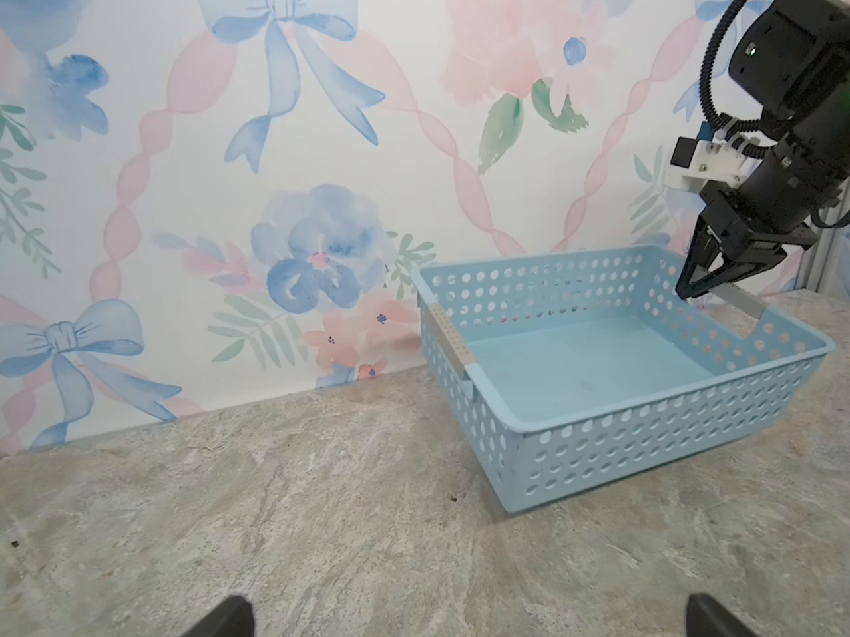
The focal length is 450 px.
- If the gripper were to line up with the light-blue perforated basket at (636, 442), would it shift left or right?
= right
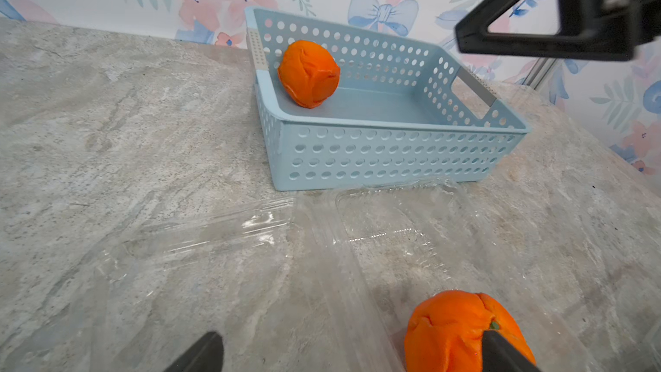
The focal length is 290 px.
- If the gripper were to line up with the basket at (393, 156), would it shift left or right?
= right
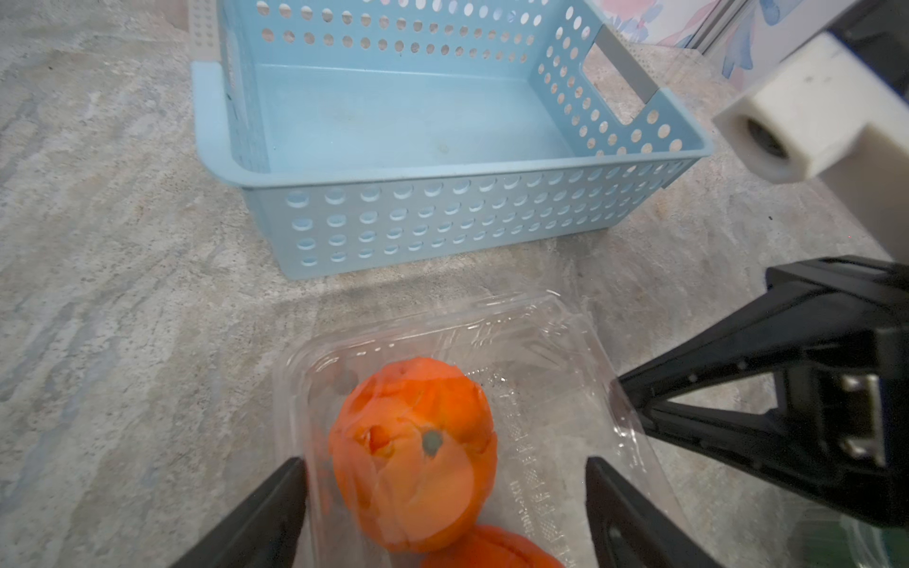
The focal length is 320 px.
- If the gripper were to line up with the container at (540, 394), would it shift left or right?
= right
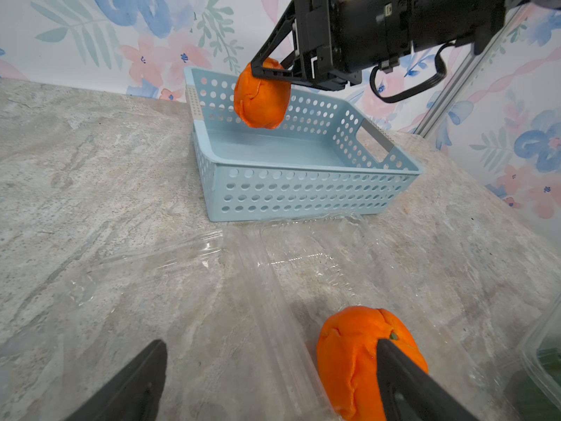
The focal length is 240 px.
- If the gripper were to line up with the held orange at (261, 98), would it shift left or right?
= left
